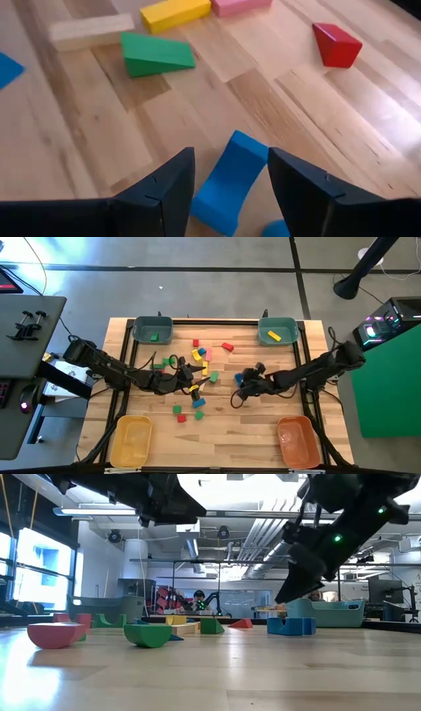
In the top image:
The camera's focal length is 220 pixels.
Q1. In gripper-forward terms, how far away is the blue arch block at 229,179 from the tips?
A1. That'd be 2.9 cm.

